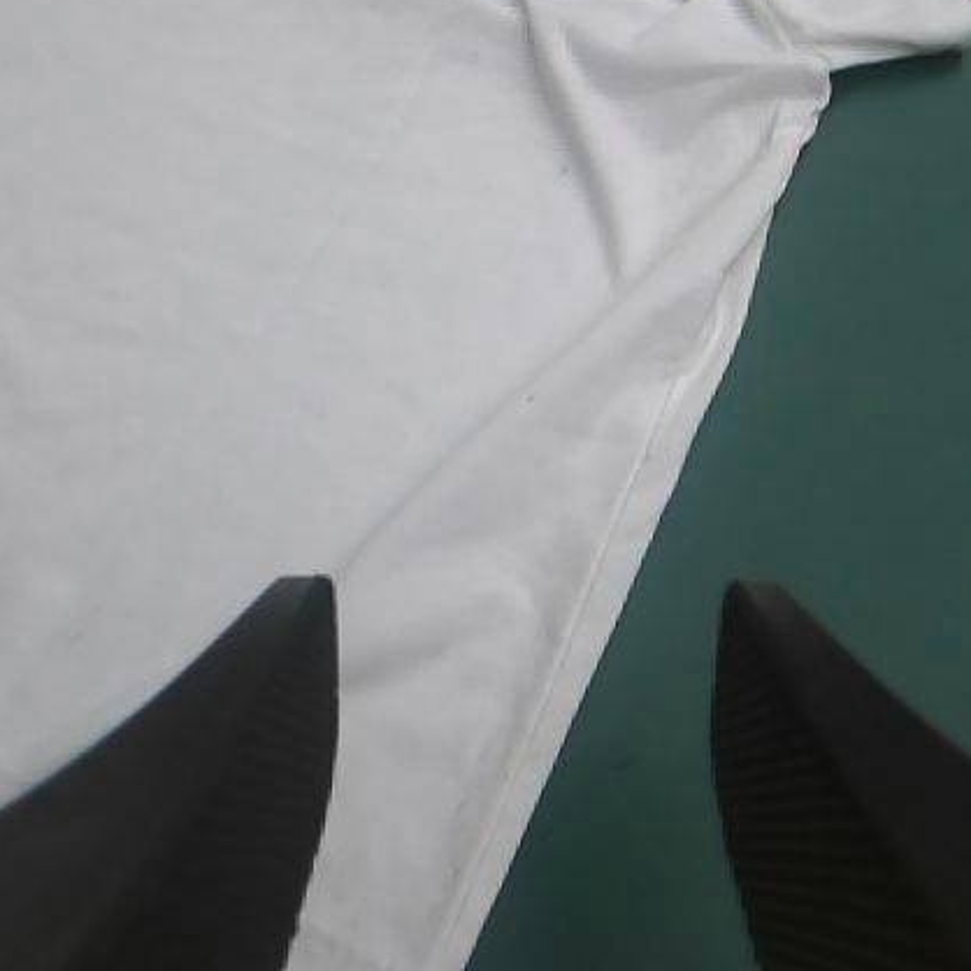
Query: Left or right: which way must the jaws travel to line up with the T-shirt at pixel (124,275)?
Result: left
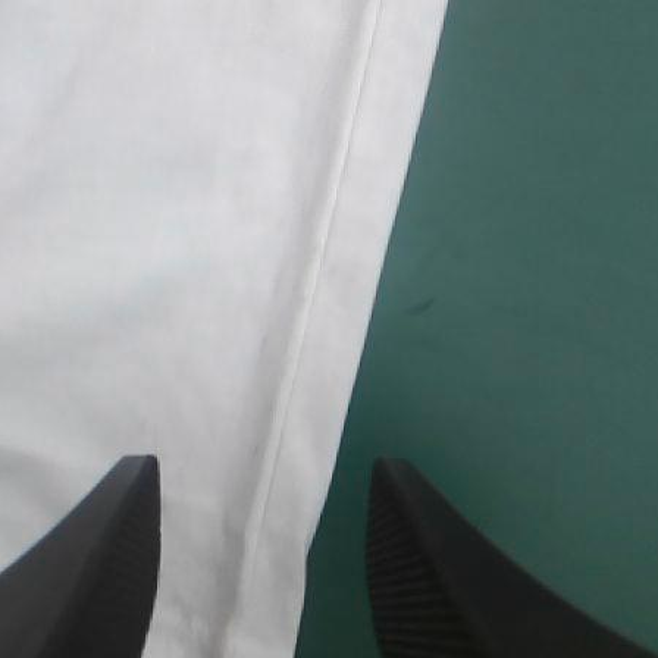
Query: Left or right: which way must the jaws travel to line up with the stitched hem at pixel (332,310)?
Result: right
